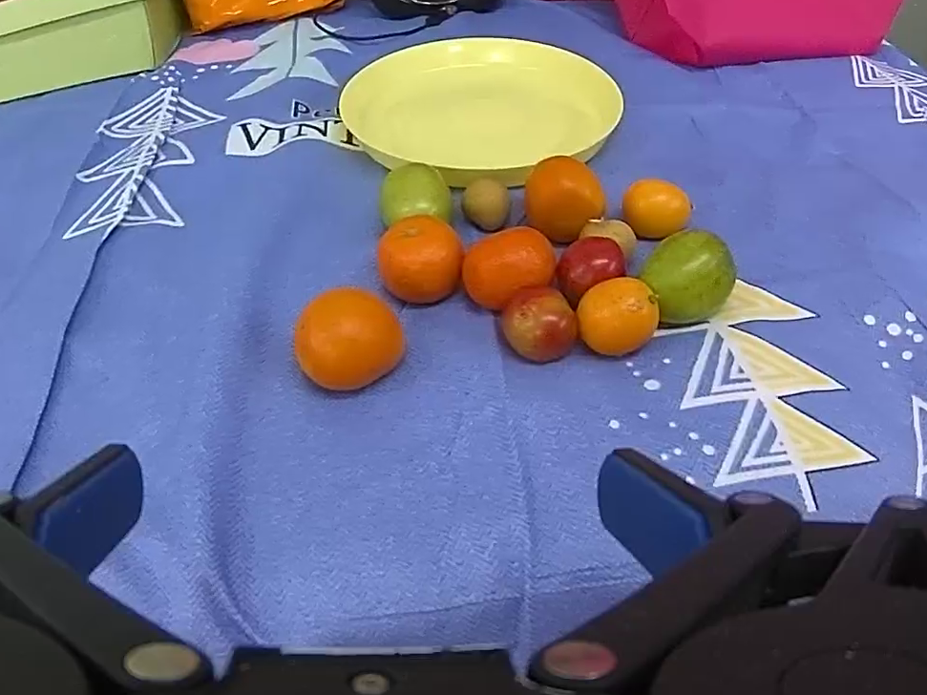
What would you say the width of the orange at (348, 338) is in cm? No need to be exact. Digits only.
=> 4
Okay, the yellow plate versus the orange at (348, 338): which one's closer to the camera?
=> orange
